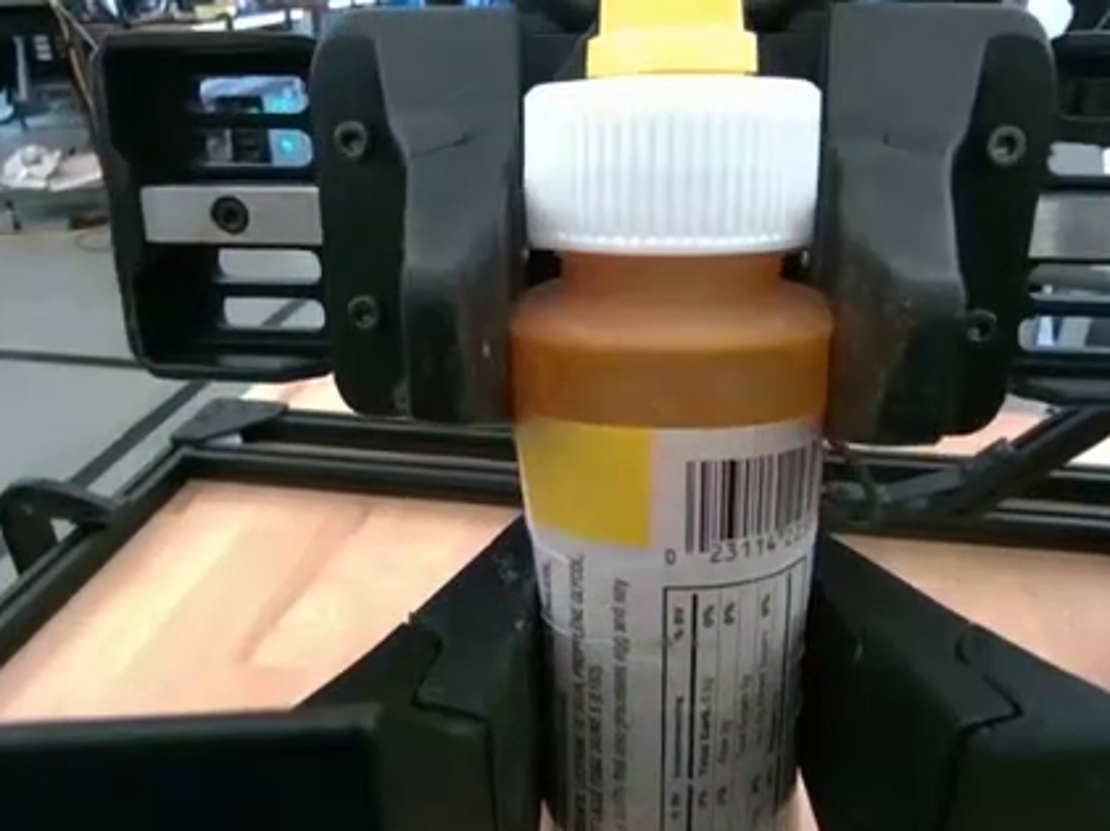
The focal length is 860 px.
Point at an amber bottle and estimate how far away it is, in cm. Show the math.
Pixel: (671, 441)
Opposite edges: (515, 387), (829, 387)
Size in the image = 829 - 515 = 314 px
Physical size ≈ 2.8 cm
Distance from the camera = focal length * physical size / size in the image = 860 * 2.8 / 314 = 7.7 cm
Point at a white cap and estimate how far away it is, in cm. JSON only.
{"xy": [555, 178], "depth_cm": 7.3}
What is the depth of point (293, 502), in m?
0.564
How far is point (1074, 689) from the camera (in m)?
0.063
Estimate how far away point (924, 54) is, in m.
0.103
